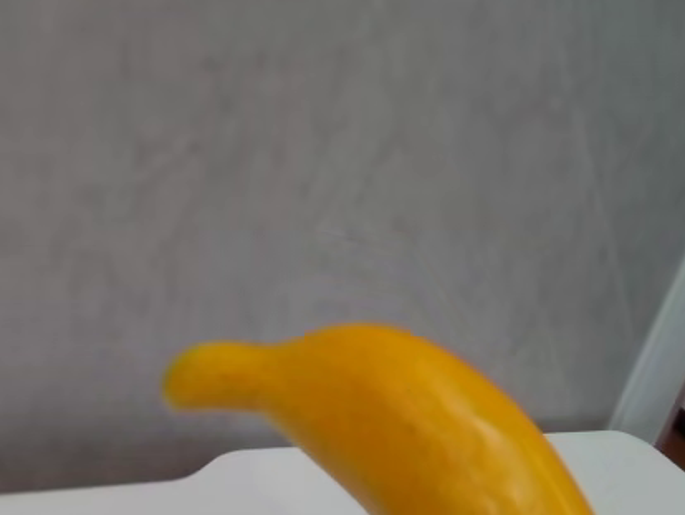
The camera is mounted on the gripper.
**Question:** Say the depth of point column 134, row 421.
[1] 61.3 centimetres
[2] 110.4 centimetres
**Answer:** 1

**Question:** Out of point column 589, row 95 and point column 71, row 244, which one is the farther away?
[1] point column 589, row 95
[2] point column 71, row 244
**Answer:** 1

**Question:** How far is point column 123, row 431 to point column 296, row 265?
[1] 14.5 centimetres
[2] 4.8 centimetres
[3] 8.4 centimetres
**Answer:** 1

